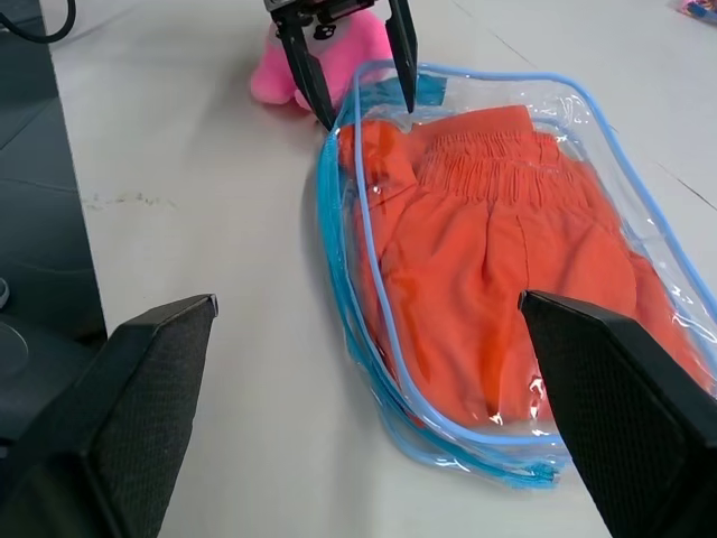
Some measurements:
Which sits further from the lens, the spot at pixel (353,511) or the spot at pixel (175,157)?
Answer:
That would be the spot at pixel (175,157).
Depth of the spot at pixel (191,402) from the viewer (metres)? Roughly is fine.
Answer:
0.09 m.
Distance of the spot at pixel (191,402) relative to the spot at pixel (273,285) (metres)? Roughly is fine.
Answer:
Looks like 0.15 m.
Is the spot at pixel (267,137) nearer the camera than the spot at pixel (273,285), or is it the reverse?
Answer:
The spot at pixel (273,285) is in front.
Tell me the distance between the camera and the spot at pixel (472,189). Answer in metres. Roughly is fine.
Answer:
Approximately 0.26 m.
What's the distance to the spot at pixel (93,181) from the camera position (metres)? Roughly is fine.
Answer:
About 0.27 m from the camera.
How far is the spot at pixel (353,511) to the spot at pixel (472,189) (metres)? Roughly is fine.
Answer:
Best guess: 0.18 m.
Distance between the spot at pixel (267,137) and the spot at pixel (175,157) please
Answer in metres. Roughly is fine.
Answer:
roughly 0.06 m
